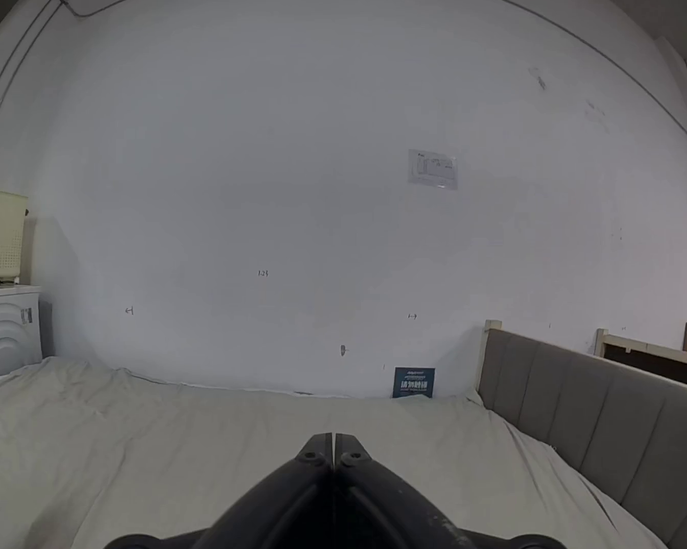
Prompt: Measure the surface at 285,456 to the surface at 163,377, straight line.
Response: about 32.5 in

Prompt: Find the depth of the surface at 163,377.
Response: about 42.5 in

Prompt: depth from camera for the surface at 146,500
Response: about 13.3 in

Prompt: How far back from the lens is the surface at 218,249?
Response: about 44.4 in

